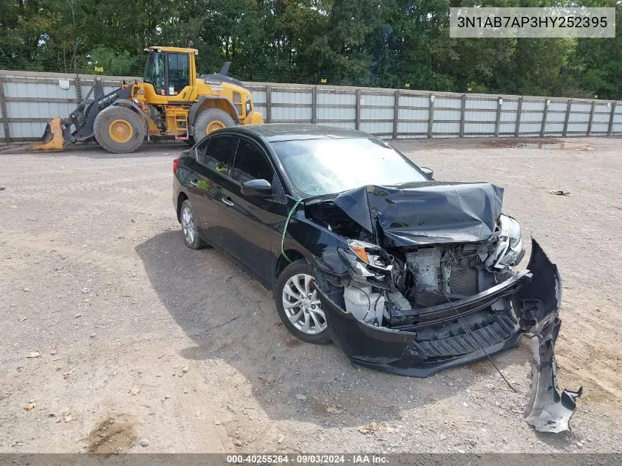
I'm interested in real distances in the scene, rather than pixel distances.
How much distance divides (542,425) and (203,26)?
98.2 feet

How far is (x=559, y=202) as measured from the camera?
958cm

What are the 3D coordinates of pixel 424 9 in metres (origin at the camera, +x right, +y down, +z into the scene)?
(8.23, -16.26, 36.69)

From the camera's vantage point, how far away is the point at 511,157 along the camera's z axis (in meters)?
17.7

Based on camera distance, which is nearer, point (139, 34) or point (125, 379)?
point (125, 379)

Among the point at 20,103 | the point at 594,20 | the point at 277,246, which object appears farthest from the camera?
the point at 594,20

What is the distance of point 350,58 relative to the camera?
106 feet

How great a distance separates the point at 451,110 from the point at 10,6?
23198mm

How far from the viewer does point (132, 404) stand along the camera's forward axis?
3.34 meters

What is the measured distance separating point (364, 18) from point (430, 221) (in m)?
30.6

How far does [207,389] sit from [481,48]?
39.1m

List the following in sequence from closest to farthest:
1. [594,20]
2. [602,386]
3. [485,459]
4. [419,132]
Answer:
[485,459]
[602,386]
[419,132]
[594,20]

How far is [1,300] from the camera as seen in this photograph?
480 centimetres

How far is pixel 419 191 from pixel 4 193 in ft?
27.2

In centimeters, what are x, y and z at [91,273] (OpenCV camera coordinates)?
(-240, 44, 554)

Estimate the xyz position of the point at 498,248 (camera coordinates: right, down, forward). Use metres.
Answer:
(1.54, 0.13, 4.15)

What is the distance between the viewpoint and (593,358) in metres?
3.95

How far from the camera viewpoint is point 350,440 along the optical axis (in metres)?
3.02

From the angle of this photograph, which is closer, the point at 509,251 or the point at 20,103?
the point at 509,251

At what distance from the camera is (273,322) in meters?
4.52

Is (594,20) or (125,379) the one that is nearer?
(125,379)

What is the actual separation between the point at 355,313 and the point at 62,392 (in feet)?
6.85

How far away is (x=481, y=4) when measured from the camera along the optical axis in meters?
37.8
